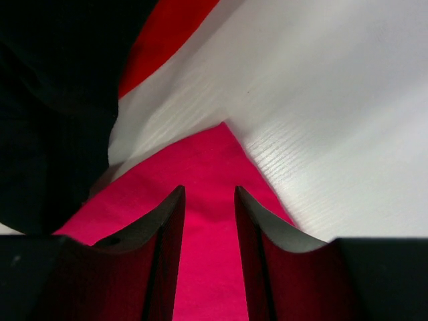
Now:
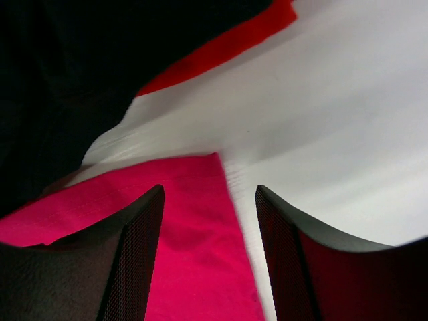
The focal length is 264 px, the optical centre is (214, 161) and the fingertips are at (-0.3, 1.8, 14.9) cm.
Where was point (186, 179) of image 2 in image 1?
[203, 154]
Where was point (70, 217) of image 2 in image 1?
[117, 210]
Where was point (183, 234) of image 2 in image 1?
[217, 206]
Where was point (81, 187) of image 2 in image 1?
[118, 183]
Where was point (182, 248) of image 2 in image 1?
[219, 220]
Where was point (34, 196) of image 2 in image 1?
[84, 198]
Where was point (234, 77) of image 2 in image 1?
[217, 43]
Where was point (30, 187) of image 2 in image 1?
[77, 191]
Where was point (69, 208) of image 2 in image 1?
[114, 203]
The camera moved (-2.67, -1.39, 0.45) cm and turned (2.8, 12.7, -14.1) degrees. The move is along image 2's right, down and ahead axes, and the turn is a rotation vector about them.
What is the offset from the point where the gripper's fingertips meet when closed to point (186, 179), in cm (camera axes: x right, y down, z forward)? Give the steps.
Match in image 1: (203, 154)
Lens distortion: small
With the camera's turn undone = (203, 154) rotated by (-2.8, -12.7, 14.1) degrees = (144, 157)
Disparity in x = 144 − 186 = -42 px
Pixels from centre = 144 − 214 = -70 px
Depth = (focal length × move right − pixels from centre × move ahead) ÷ disparity = (264 × (-2.67) − (-70) × 0.45) ÷ (-42) = (-704.88 − (-31.5)) ÷ (-42) = -673.38 ÷ (-42) = 16.0 cm
Right of the camera = (x − centre x) × depth ÷ focal length = (186 − 214) × 16.0 ÷ 264 = -1.7 cm
Down from the camera = (y − centre y) × depth ÷ focal length = (179 − 161) × 16.0 ÷ 264 = 1.1 cm
Offset = (right, down, depth) − fingertips = (-1.7, 1.1, 16.0) − (-0.3, 1.8, 14.9) = (-1.4, -0.7, 1.1) cm
If I closed now, would that point be between the fingertips? maybe
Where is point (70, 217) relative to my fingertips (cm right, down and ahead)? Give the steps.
Match in image 1: (117, 210)
Lens distortion: small
With the camera's turn undone = (117, 210) rotated by (-2.8, -12.7, 14.1) degrees = (30, 194)
Disparity in x = 30 − 70 = -40 px
Pixels from centre = 30 − 214 = -184 px
Depth = (focal length × move right − pixels from centre × move ahead) ÷ disparity = (264 × (-2.67) − (-184) × 0.45) ÷ (-40) = (-704.88 − (-82.8)) ÷ (-40) = -622.08 ÷ (-40) = 15.6 cm
Right of the camera = (x − centre x) × depth ÷ focal length = (70 − 214) × 15.6 ÷ 264 = -8.5 cm
Down from the camera = (y − centre y) × depth ÷ focal length = (217 − 161) × 15.6 ÷ 264 = 3.3 cm
Offset = (right, down, depth) − fingertips = (-8.5, 3.3, 15.6) − (-0.3, 1.8, 14.9) = (-8.2, 1.5, 0.7) cm
If I closed now, would that point be between the fingertips? no
